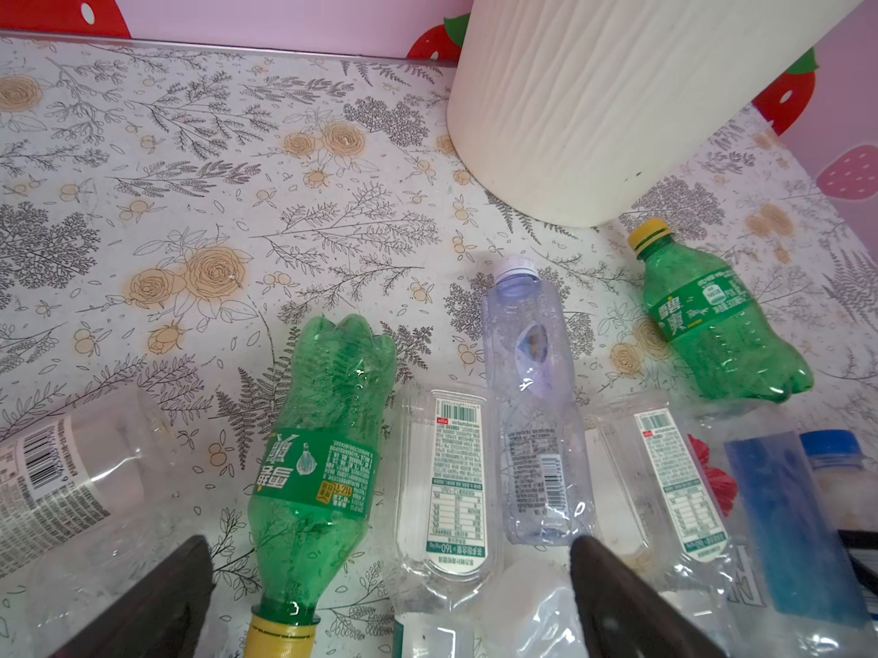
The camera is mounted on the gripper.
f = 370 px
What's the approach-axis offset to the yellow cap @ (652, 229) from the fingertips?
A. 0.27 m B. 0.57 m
A.
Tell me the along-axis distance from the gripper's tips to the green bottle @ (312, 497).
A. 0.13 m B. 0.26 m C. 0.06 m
C.
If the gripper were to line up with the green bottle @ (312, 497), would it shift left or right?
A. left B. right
A.
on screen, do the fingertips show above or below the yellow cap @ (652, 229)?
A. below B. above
A.
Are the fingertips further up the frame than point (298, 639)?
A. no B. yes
B.
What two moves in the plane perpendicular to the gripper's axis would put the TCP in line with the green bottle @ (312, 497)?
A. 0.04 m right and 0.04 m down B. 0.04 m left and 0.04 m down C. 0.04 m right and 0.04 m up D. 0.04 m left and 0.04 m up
B.
